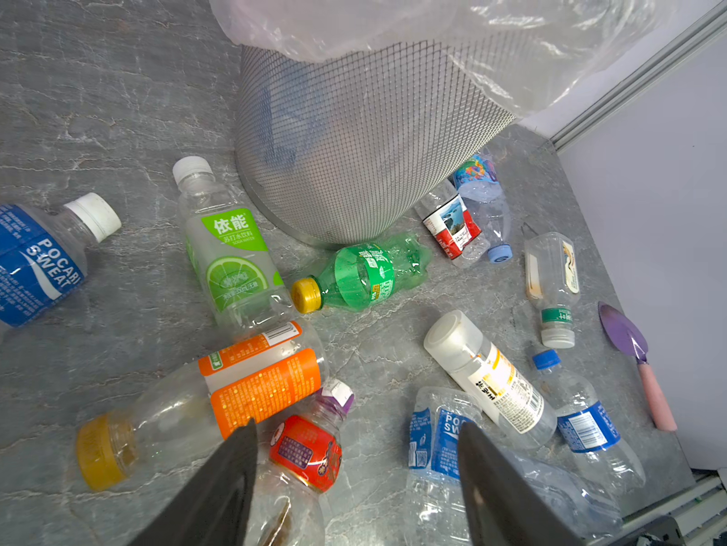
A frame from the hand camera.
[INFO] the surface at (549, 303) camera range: 48 cm
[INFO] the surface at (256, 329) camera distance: 23 cm
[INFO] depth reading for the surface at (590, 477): 38 cm
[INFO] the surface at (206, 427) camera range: 20 cm
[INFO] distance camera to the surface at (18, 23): 28 cm
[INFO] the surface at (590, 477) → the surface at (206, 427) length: 44 cm
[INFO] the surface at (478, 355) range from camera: 33 cm
